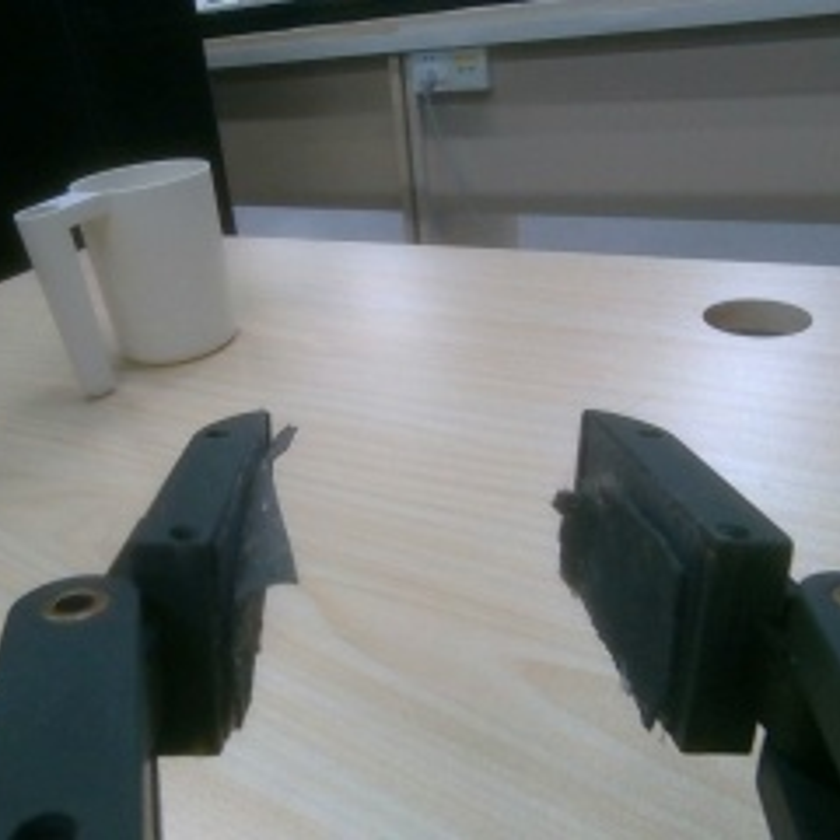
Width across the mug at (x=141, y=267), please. 10.0 cm.
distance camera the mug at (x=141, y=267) 39.5 cm.
